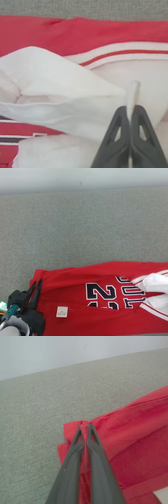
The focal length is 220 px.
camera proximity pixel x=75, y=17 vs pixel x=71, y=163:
pixel x=71, y=163
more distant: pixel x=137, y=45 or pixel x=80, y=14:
pixel x=80, y=14
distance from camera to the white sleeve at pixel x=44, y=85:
15.4 centimetres
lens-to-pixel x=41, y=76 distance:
15.6 centimetres
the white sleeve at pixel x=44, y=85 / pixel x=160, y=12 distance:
11.5 centimetres
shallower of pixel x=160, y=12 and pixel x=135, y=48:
pixel x=135, y=48
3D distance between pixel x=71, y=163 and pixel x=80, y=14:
13.1 centimetres
